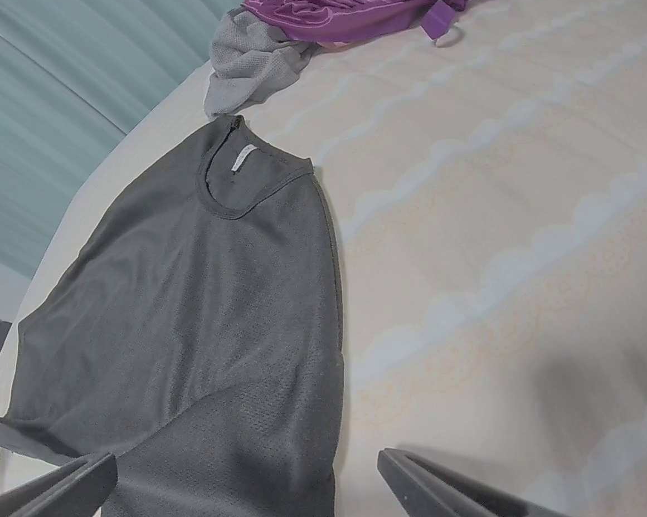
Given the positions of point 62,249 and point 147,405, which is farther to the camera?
point 62,249

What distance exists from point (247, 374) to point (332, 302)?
54 mm

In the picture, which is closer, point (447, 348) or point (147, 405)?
point (447, 348)

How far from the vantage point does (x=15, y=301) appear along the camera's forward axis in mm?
1396

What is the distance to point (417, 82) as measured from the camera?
22.4 cm

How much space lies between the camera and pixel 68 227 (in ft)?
2.321

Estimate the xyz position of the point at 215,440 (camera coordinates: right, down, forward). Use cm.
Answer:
(-4.4, 8.0, 10.3)

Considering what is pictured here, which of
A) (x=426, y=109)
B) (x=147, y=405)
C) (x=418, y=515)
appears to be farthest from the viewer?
(x=426, y=109)

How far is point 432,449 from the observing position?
3.51 inches

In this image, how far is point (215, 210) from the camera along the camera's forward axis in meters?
0.231

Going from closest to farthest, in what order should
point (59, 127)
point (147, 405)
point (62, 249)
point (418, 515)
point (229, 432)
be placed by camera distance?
point (418, 515)
point (229, 432)
point (147, 405)
point (62, 249)
point (59, 127)

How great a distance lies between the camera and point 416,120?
0.643 ft

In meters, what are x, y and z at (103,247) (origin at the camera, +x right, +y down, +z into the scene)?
(-0.317, -0.029, 0.345)

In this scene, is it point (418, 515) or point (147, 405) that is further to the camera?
point (147, 405)

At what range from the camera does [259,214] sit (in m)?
0.200

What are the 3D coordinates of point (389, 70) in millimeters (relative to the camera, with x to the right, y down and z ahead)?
(68, -172, 254)

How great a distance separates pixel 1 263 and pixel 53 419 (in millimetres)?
2541

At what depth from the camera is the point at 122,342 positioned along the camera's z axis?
193mm

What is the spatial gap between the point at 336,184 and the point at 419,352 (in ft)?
0.398

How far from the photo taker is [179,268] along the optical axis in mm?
210

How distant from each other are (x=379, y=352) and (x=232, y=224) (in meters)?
0.145

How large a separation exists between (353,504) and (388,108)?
0.805 ft

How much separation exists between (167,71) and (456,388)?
68.95 inches
